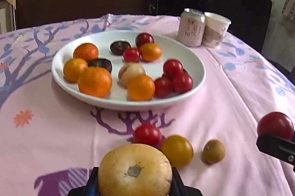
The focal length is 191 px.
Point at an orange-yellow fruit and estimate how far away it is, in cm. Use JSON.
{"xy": [177, 151], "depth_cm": 18.4}
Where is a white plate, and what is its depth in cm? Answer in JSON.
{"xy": [194, 61], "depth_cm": 32.0}
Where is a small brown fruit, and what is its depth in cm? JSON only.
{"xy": [213, 152], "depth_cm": 20.1}
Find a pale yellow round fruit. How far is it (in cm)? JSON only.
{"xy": [135, 176], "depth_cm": 9.6}
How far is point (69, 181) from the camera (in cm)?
18.3
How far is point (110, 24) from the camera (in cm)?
49.0
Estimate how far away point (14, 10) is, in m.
0.790
